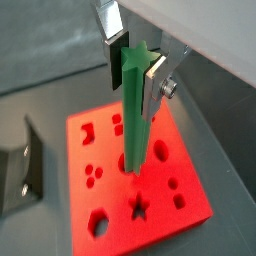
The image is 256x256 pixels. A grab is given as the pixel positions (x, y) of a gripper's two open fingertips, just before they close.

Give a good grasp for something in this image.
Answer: [[23, 162], [47, 154]]

